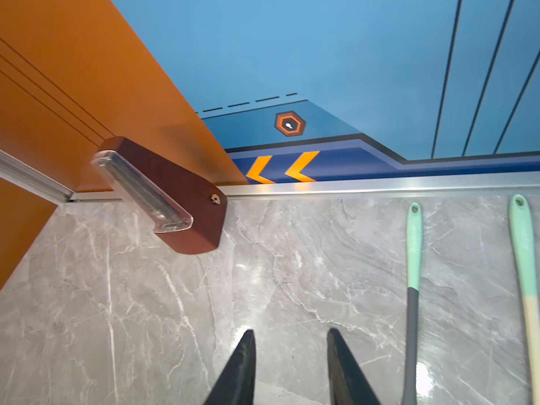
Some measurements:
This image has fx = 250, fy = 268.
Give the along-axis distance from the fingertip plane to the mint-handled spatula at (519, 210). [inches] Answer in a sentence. Depth-wise, along the approach, the mint-handled spatula at (519, 210) lies in front of the fingers by 7.5 inches.
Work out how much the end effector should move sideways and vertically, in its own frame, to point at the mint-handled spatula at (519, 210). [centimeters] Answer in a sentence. To center the mint-handled spatula at (519, 210) on the tool axis, the gripper moves 26.4 centimeters to the right and 4.9 centimeters down.
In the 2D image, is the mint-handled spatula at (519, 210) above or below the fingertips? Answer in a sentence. The mint-handled spatula at (519, 210) appears above the fingertips in the 2D image.
